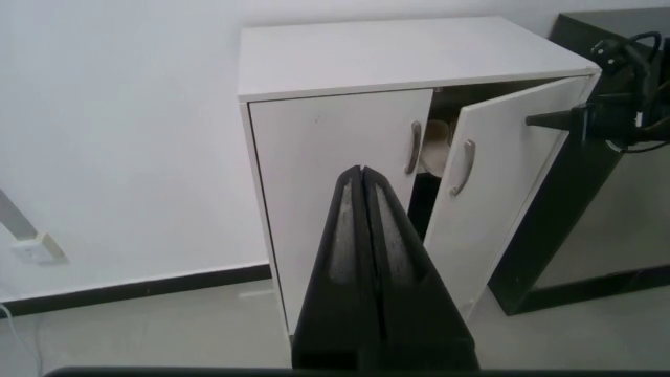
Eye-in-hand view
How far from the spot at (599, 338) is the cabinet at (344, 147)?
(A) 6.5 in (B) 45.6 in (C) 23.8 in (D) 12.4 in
B

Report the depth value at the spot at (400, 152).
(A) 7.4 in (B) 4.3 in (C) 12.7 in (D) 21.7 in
D

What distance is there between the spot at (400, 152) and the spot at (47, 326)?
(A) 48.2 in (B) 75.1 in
A

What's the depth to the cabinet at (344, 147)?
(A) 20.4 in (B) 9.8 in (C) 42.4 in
A

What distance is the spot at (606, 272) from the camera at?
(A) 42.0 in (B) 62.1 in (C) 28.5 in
A

